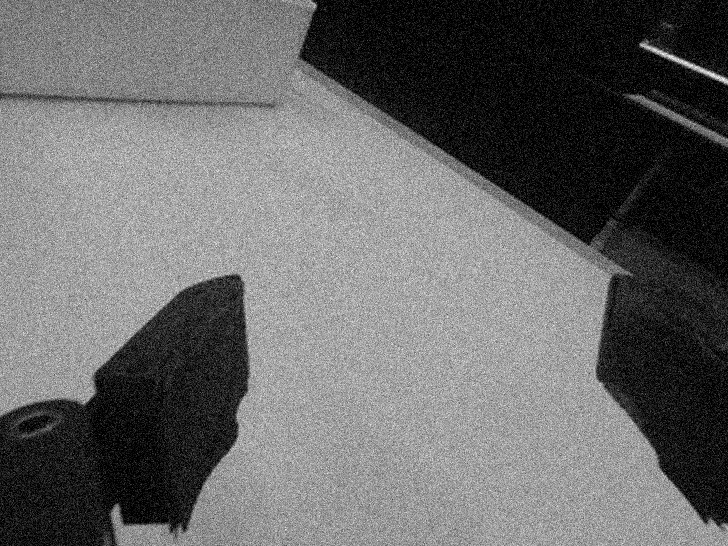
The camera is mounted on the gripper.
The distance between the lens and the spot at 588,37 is 1503 mm.
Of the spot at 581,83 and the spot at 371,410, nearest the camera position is the spot at 371,410.
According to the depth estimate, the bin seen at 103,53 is 338 mm from the camera.
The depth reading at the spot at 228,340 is 86 mm.
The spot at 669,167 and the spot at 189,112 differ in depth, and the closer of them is the spot at 189,112.
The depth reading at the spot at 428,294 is 311 mm.
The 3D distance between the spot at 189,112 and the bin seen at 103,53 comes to 74 mm.
